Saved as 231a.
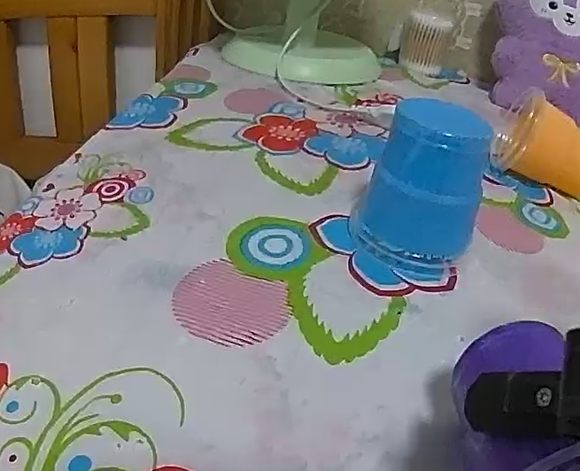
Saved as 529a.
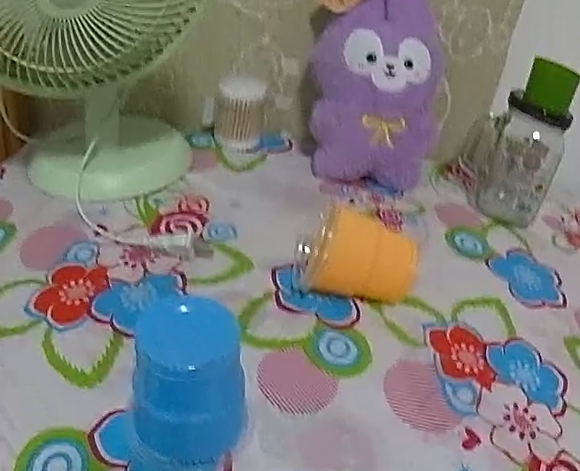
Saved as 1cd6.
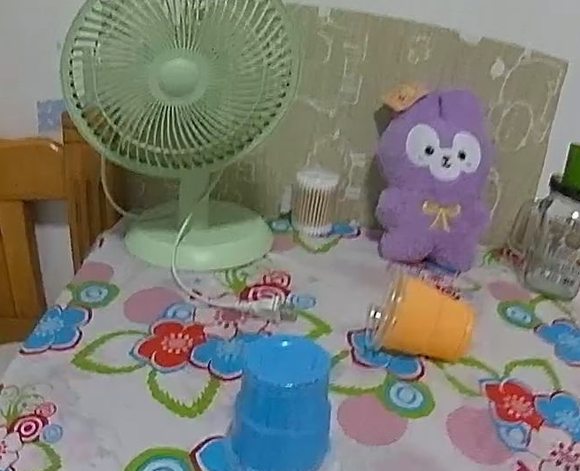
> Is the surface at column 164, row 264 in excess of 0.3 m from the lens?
yes
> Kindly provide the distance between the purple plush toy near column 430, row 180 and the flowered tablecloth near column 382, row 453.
About 0.353 m.
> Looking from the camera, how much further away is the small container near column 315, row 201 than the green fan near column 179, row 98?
0.218 m behind.
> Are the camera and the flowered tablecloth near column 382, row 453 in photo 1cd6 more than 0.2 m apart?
yes
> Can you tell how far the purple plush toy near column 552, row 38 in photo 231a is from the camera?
0.531 m from the camera.
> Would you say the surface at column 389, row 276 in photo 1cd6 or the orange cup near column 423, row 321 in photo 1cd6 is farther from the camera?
It's the surface at column 389, row 276 in photo 1cd6.
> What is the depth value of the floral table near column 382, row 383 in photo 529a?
I'd say 0.356 m.
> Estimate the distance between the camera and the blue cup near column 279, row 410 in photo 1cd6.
The camera is 0.307 m from the blue cup near column 279, row 410 in photo 1cd6.
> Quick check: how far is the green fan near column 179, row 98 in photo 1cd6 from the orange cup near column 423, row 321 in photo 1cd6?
approx 0.286 m
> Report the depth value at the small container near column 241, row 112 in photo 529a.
0.598 m.
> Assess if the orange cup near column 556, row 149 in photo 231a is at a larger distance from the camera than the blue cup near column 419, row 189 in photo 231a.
yes
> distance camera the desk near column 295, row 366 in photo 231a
Looks like 0.228 m.
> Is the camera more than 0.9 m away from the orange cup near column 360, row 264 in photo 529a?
no
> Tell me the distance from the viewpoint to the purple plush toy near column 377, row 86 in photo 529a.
It's about 0.542 m away.
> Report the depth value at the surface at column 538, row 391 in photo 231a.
0.133 m.
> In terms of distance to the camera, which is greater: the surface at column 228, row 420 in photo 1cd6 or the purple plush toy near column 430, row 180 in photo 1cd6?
the purple plush toy near column 430, row 180 in photo 1cd6
